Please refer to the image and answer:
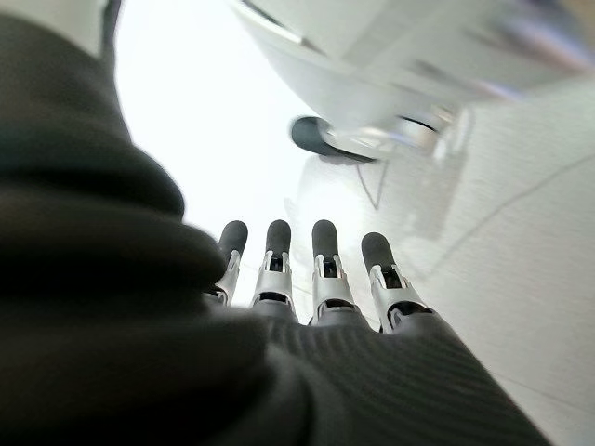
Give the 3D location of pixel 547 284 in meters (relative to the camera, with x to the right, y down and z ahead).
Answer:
(0.417, 0.091, 0.415)

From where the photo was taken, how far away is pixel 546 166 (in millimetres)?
400

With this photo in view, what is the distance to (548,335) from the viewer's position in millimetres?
420

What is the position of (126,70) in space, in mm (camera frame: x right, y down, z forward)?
(-299, -316, 559)

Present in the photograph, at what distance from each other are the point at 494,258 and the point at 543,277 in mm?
78

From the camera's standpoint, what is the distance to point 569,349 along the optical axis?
0.42 metres

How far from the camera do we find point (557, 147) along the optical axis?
39.6cm

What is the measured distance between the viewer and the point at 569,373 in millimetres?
420

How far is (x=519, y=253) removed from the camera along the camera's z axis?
416mm

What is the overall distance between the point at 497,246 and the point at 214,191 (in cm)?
48.8

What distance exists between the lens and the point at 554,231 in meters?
0.41

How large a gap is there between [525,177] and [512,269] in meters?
0.14

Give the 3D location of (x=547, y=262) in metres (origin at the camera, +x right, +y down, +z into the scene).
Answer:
(0.414, 0.056, 0.412)

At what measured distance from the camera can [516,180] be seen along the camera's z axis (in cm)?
40.8

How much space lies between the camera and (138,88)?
55.9 cm

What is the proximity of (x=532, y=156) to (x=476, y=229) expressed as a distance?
0.425 ft
